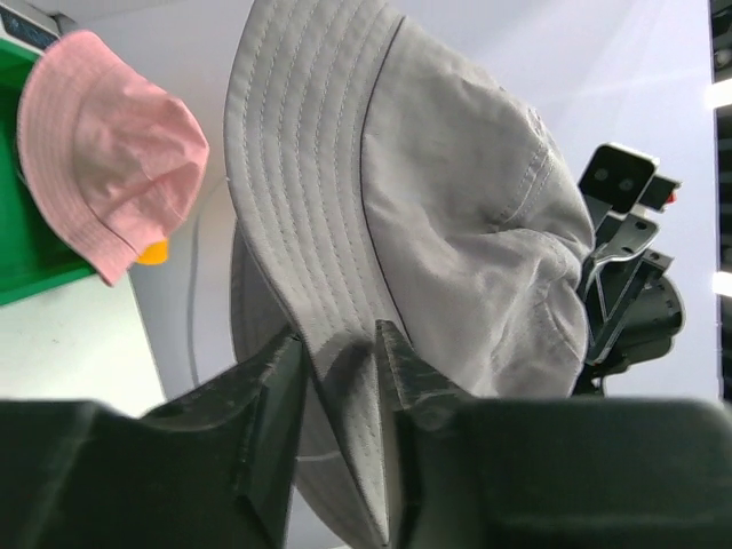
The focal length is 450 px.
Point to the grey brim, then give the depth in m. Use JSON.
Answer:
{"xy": [332, 286], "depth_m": 0.146}

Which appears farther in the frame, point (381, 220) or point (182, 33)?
point (182, 33)

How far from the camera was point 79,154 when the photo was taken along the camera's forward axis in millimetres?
514

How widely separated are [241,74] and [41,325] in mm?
492

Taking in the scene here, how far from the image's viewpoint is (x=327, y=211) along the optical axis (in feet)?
0.491

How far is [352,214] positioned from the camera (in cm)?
15.5

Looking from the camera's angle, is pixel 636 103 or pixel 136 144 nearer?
pixel 136 144

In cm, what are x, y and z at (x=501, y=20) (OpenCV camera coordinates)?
(21.7, -39.0, 67.0)

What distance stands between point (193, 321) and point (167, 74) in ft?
1.300

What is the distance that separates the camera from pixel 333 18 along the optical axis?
155mm

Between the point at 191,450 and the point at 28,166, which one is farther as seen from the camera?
the point at 28,166

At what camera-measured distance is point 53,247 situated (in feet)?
1.728

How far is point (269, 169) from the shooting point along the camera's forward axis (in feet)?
0.461

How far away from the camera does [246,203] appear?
13.6 centimetres

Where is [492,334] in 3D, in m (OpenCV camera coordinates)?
(0.054, 0.022, 0.180)

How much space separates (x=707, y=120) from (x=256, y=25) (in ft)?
2.641

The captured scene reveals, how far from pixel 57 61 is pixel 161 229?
209mm

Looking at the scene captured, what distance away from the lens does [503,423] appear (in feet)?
0.108
